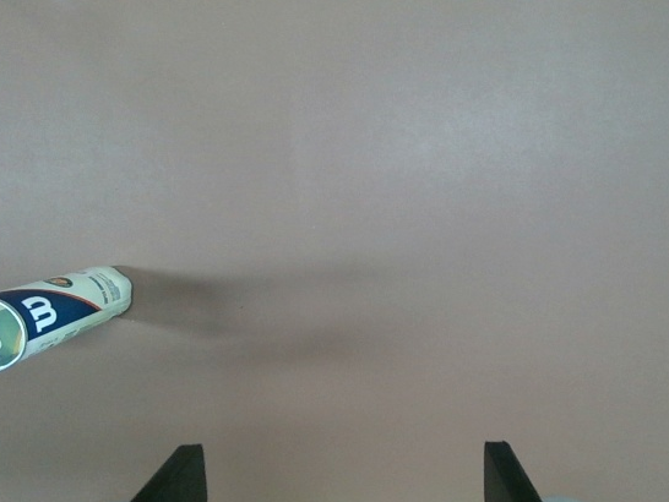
The TCP must translate sideways to align with the can, by 33.1 cm to the left.
Looking through the camera, the can is about 46.5 cm away.
